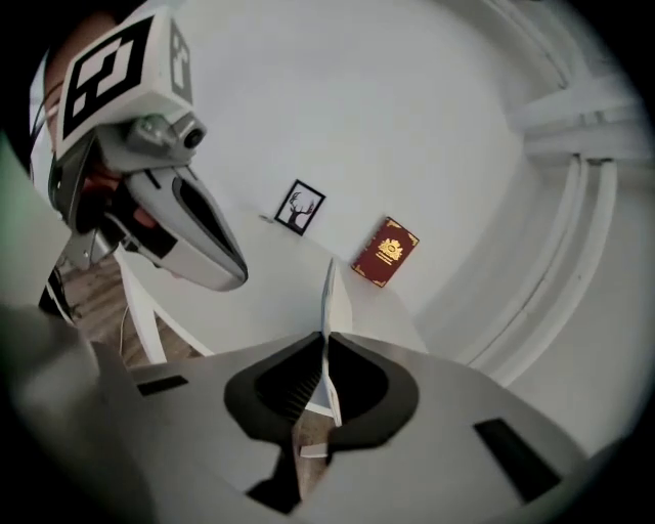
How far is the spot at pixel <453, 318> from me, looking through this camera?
Around 74.7 cm.
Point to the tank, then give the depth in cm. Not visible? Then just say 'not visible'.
not visible
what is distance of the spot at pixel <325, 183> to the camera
Around 62.0 cm.
